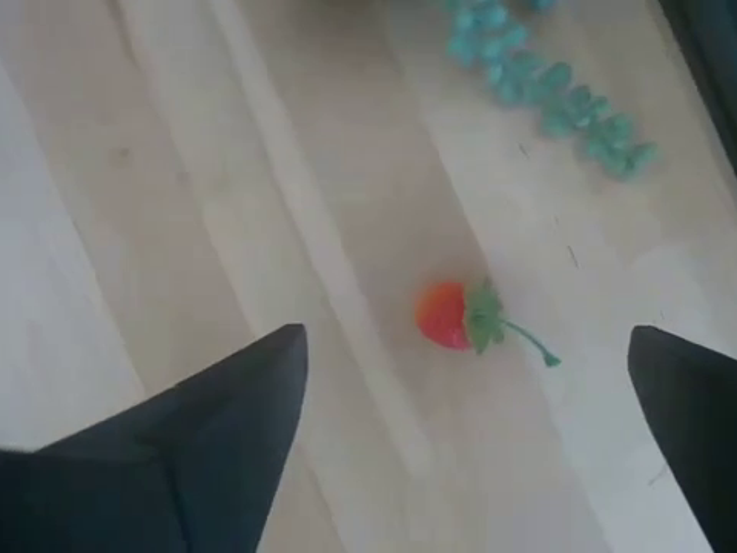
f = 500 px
the green stem left or right of hand - Right.
viewer distance to the strawberry - 19 centimetres.
